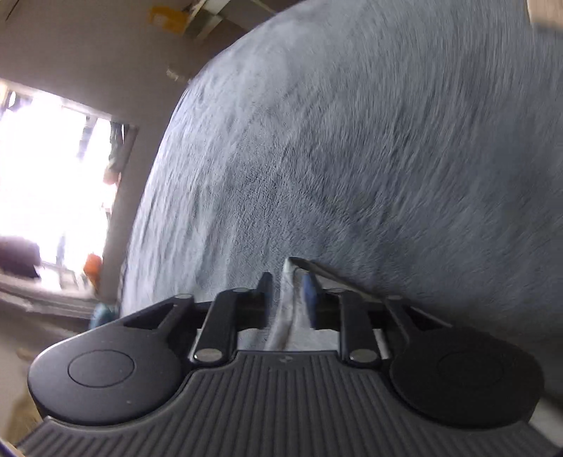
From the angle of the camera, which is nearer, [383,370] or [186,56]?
[383,370]

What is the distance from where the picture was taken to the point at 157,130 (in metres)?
1.60

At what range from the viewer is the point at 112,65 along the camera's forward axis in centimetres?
130.8

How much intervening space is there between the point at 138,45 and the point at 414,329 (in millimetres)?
2091

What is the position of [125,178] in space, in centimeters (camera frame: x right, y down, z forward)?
(-118.4, -34.1, 164.4)

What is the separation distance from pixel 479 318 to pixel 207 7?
1627 mm

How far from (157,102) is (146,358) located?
192.4cm

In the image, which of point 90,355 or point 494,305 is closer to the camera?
point 90,355

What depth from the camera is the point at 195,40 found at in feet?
4.62

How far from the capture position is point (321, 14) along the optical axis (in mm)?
178

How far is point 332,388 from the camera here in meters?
0.05

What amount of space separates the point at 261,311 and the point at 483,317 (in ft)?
0.30

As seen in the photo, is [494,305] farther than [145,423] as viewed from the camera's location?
Yes

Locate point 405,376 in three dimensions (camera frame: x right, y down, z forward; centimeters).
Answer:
(2.7, 3.4, 4.8)

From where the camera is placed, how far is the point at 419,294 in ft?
0.35

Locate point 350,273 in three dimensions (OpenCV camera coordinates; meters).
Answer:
(0.035, 0.027, 0.140)

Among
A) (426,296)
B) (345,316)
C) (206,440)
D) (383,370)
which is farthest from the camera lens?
(426,296)

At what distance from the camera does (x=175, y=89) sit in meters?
1.52

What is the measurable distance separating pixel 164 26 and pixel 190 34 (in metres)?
0.21

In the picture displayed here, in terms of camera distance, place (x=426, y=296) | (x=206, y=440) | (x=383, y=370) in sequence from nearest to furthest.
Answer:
(x=206, y=440), (x=383, y=370), (x=426, y=296)

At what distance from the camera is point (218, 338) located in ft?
0.21

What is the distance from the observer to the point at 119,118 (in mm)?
1478

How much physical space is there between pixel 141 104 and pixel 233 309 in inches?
76.25
